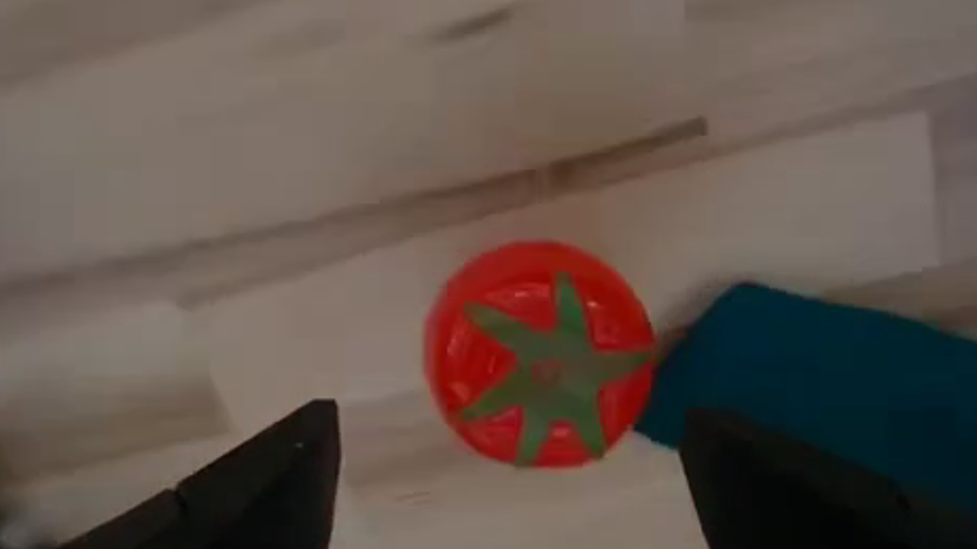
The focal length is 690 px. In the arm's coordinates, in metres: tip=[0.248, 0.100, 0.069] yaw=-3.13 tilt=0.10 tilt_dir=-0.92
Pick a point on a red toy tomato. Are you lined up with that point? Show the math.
Red toy tomato: at (539, 335)
Where the gripper would land: (510, 355)
Offset right in the image ≈ 0.006 m
Offset up in the image ≈ 0.005 m
Image right, in the arm's axes = (cos(yaw), sin(yaw)) = (cos(-3.13), sin(-3.13)) = (-1.000, -0.012)
Image up, in the arm's axes = (-sin(yaw), cos(yaw)) = (0.012, -1.000)
Move = offset right · image right + offset up · image up = 0.006 · (-1.000, -0.012) + 0.005 · (0.012, -1.000) = (-0.006, -0.005) m
Goal = tip + move = (0.248, 0.100) + (-0.006, -0.005) = (0.242, 0.095) m
Length of the move = √((-0.006)² + (-0.005)²) = 0.008 m
Lined up (within 0.02 m)? 0.008 < 0.02, so yes
